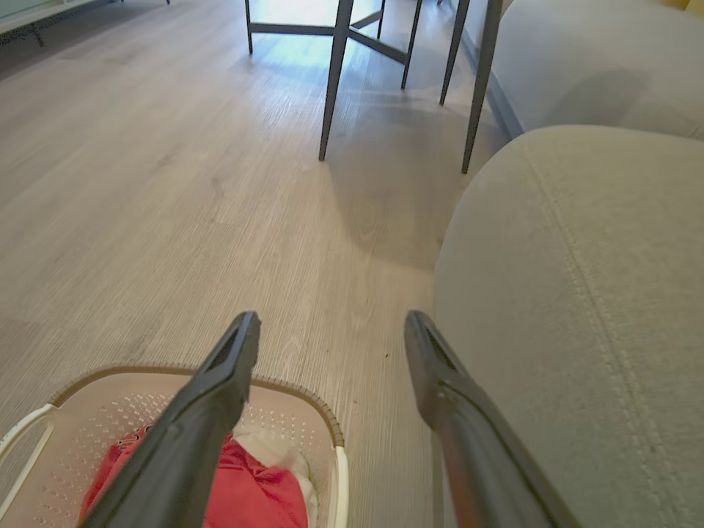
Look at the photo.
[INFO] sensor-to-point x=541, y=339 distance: 10.0 inches
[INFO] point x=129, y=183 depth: 33.8 inches
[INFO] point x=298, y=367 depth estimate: 21.6 inches
